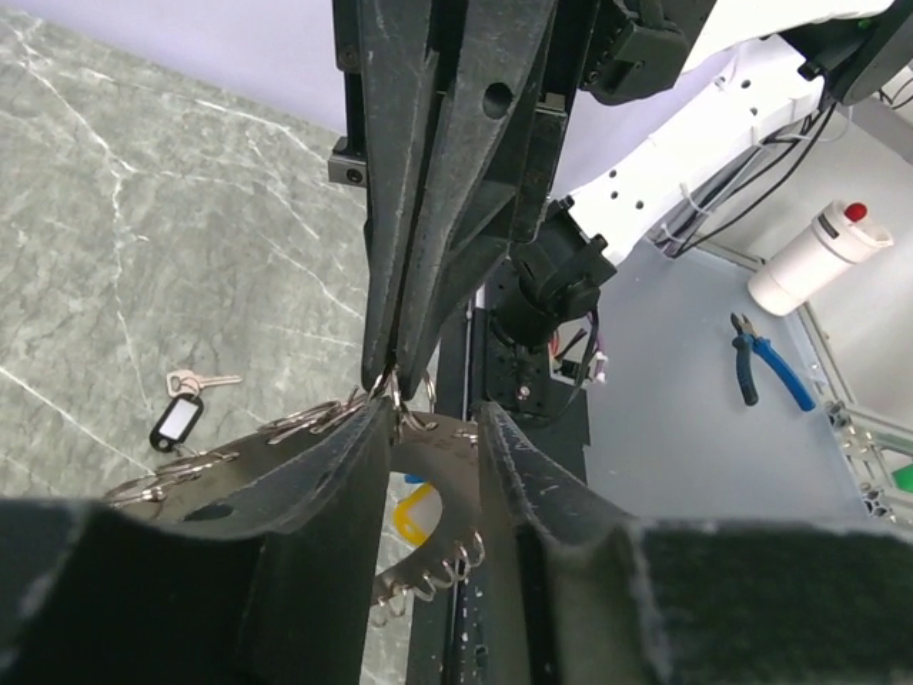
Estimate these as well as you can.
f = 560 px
Q: To line up with the small silver key at (x=181, y=378), should the gripper sidestep left or right?
Options: right | left
A: left
Q: If the gripper stays perfectly still, does the black-tag key at (x=176, y=424) have to move to the right to line up with it?
Options: No | Yes
A: Yes
Q: Suppose the gripper extends 0.1 m forward. Do the fingertips end up beyond the point level with the small silver key at (x=181, y=378)?
Options: No | Yes
A: No
